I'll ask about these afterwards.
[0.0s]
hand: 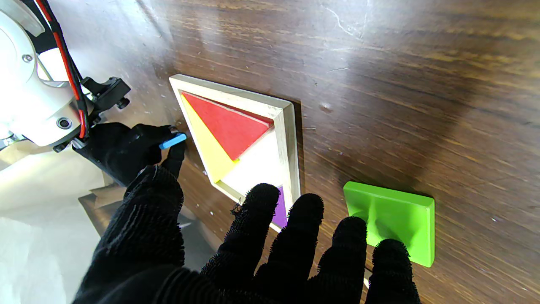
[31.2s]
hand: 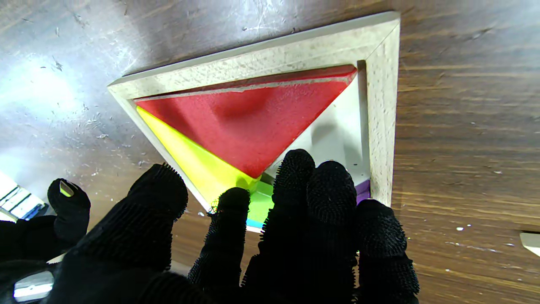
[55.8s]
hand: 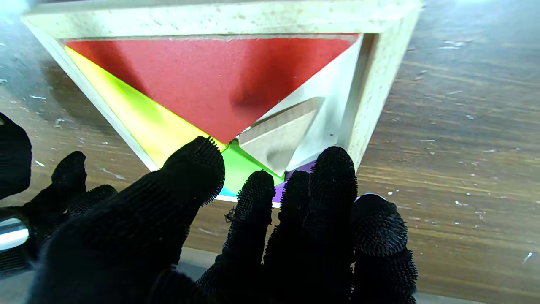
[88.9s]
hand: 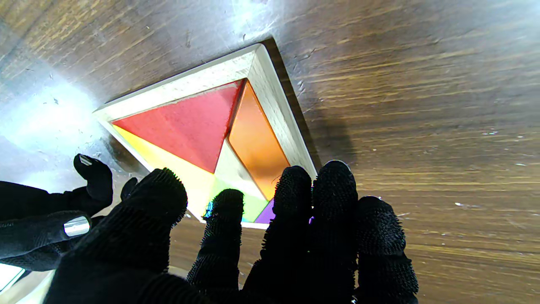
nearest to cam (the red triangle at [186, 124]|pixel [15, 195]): the red triangle at [186, 124]
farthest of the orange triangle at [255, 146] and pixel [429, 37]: the orange triangle at [255, 146]
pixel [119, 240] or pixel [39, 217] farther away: pixel [39, 217]
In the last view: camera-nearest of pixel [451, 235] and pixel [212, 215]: pixel [212, 215]
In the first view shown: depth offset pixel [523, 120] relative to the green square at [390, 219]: -6 cm
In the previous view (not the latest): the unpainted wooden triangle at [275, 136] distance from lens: 13 cm
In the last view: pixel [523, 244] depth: 14 cm
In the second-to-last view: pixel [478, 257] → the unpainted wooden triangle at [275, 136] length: 27 cm
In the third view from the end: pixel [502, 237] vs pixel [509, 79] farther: pixel [502, 237]
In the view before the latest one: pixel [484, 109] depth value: 10 cm
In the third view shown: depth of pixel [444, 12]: 8 cm
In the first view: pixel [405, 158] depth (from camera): 12 cm
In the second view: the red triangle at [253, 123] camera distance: 12 cm
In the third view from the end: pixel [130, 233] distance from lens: 6 cm
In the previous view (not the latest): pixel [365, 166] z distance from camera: 15 cm
